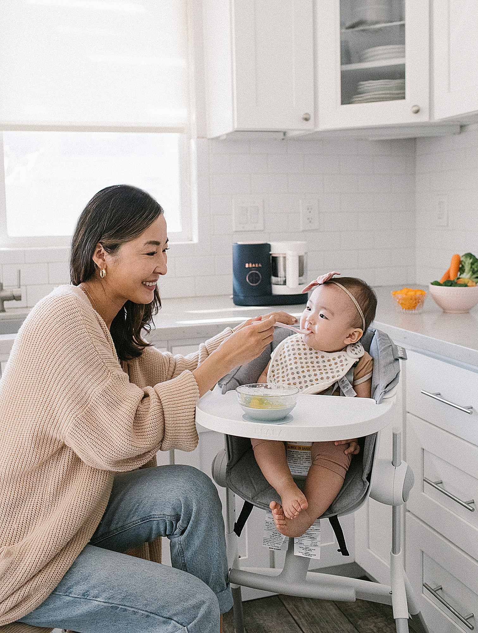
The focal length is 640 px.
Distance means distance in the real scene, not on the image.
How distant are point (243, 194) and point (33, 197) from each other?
92cm

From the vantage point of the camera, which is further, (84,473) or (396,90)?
(396,90)

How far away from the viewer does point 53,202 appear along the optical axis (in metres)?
2.75

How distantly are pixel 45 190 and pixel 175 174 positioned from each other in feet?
1.91

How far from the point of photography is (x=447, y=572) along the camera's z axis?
189 centimetres

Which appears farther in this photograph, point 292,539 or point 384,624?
point 384,624

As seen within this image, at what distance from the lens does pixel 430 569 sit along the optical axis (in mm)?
1974

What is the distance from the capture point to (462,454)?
178 cm

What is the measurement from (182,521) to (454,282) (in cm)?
135

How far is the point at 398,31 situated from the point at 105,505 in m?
2.07

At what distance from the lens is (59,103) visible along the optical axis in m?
2.68

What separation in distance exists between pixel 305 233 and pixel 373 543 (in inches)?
55.5

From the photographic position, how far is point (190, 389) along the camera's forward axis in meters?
1.41

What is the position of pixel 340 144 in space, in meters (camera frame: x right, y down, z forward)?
(0.48, -0.81, 3.02)

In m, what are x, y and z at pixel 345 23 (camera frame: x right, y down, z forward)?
(0.42, -1.16, 2.54)

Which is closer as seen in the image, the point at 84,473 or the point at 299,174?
the point at 84,473

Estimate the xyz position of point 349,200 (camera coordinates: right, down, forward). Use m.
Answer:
(0.53, -0.55, 3.07)

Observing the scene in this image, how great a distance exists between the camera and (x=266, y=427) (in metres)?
1.25

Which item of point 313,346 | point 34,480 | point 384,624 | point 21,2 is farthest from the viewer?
point 21,2

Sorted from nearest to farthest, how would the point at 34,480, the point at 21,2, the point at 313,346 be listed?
the point at 34,480
the point at 313,346
the point at 21,2

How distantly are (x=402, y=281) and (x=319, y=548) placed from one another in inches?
77.0

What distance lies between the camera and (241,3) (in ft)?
8.05

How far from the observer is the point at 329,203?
304 cm
